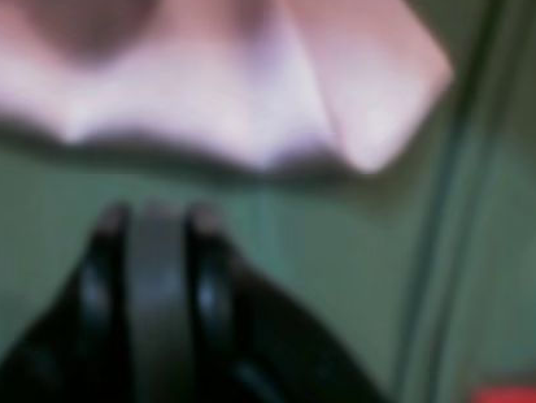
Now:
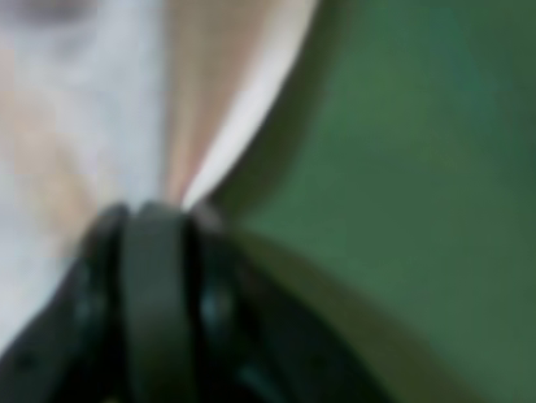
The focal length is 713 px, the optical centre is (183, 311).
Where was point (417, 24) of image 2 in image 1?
[248, 235]
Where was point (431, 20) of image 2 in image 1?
[258, 235]
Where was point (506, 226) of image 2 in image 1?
hidden
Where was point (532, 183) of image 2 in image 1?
hidden
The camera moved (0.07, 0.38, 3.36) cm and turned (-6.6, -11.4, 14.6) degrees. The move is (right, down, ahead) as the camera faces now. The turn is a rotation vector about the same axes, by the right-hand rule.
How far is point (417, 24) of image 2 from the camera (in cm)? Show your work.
Match in image 1: (248, 235)
Lens distortion: small
Corrected for the turn = (248, 235) rotated by (6.6, 11.4, -14.6) degrees = (363, 113)
Shift in y = 113 − 24 = 89 px
Pixels from centre = 113 − 311 = -198 px
Depth = (focal length × move down − pixels from centre × move ahead) / shift = (713 × 0.38 − (-198) × 3.36) / 89 = (270.94 − (-665.28)) / 89 = 936.22 / 89 = 10.5 cm
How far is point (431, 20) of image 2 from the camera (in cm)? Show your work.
Match in image 1: (258, 235)
Lens distortion: small
Corrected for the turn = (258, 235) rotated by (6.6, 11.4, -14.6) degrees = (374, 110)
Shift in y = 110 − 20 = 90 px
Pixels from centre = 110 − 311 = -201 px
Depth = (focal length × move down − pixels from centre × move ahead) / shift = (713 × 0.38 − (-201) × 3.36) / 90 = (270.94 − (-675.36)) / 90 = 946.3 / 90 = 10.5 cm
